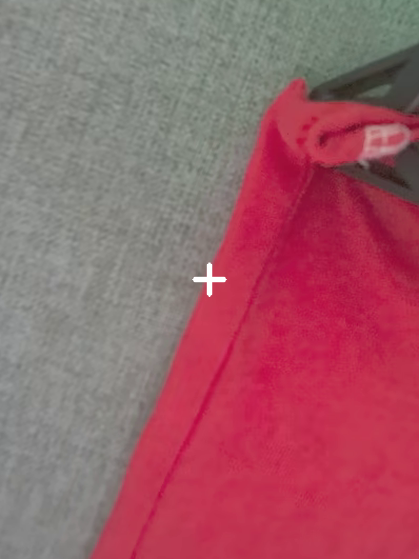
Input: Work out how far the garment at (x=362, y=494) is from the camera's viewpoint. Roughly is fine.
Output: I'd estimate 0.10 m.
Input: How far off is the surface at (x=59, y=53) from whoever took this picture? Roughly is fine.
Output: Around 0.09 m.
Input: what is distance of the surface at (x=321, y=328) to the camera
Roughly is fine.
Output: Estimated at 0.09 m.
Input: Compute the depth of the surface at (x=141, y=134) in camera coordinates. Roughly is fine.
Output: About 0.09 m.
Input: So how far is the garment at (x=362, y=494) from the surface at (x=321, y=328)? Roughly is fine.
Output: 0.03 m or so.
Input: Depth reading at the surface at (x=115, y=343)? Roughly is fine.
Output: Around 0.10 m.
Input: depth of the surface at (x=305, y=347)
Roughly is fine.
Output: 0.10 m or so.
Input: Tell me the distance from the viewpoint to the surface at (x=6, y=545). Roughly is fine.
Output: Estimated at 0.12 m.
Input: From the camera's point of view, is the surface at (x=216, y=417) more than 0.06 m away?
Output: Yes
